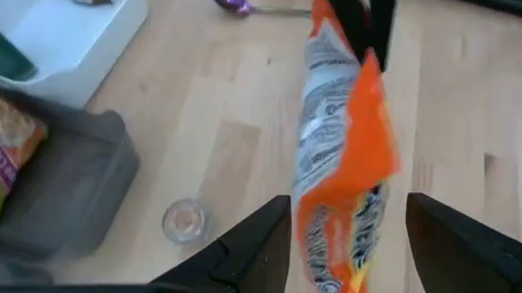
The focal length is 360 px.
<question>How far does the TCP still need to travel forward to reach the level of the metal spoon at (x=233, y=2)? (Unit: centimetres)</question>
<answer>39.8cm</answer>
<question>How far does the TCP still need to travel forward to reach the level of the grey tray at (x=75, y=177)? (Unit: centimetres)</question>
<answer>23.5cm</answer>
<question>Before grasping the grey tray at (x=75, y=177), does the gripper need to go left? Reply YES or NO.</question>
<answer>YES</answer>
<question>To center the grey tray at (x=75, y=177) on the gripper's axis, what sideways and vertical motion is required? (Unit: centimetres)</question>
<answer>left 25.6cm / down 10.3cm</answer>
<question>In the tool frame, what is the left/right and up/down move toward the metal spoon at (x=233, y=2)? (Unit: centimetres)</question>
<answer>left 11.5cm / up 6.8cm</answer>
